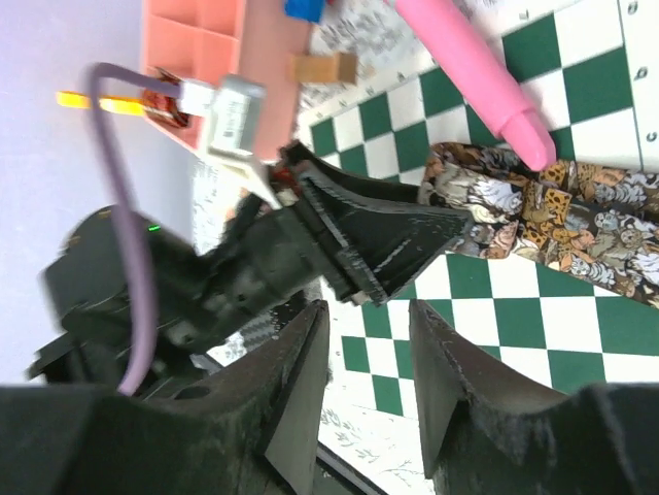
Could you estimate how far point column 505, row 250 is from the camera? Round it.
=> 12in
I'm trying to figure out how much farther back point column 212, row 133 is than point column 269, row 375. Any idea? Round it.
=> 6in
Is point column 142, row 230 at a shallower depth than point column 391, row 25? Reply YES or NO.
=> YES
How far are point column 43, row 99 and point column 142, row 230 from each other? Round it.
=> 21in
Camera-to-point column 172, row 182 range? Round it.
=> 31in
At what distance from the camera does point column 43, row 99 appear? Round it.
=> 25in
